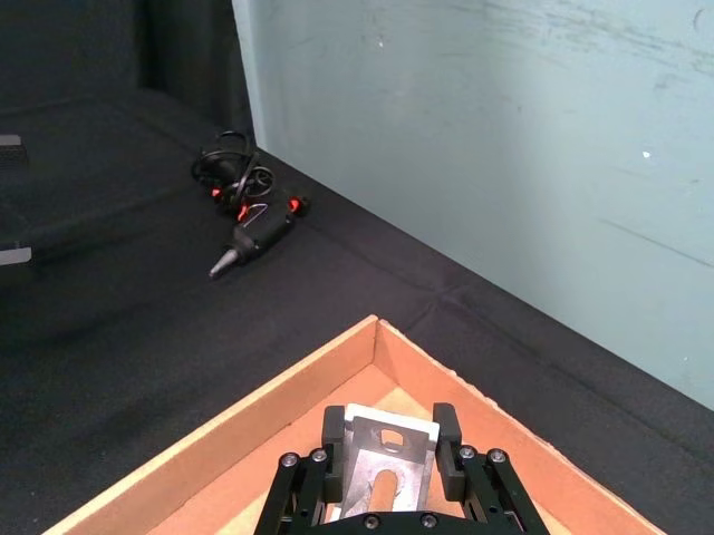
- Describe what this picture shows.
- A black gripper holds a slotted silver metal piece over an open wooden box, with a dark tool and its coiled cord lying on black cloth beside a pale blue panel.
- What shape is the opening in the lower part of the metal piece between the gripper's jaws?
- A rounded slot
- Range to the point at (572,118)?
- ~20.5in
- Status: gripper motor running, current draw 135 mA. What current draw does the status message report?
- 135 mA
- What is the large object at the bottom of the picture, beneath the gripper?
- An open wooden box
- how far past the point at (175,386) is the point at (170,140), depth-wise
- ~9.9in
- How far is the spot at (385,459) to the point at (572,118)?
- ~19.9in
- Quick one: depth of the spot at (385,459)?
- ~6.1in
